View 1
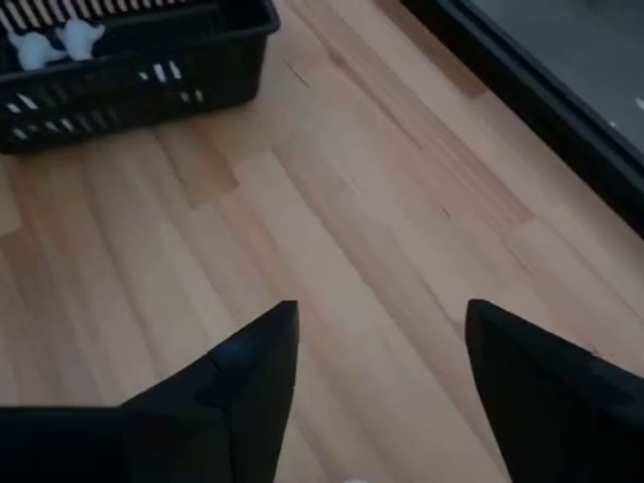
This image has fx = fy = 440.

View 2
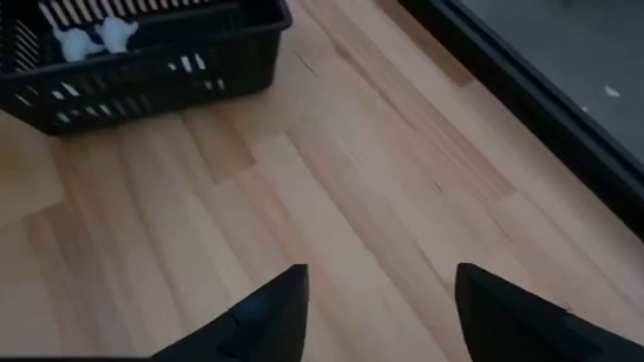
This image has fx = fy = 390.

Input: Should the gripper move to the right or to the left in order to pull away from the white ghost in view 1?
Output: Right
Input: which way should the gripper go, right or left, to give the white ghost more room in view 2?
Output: Right
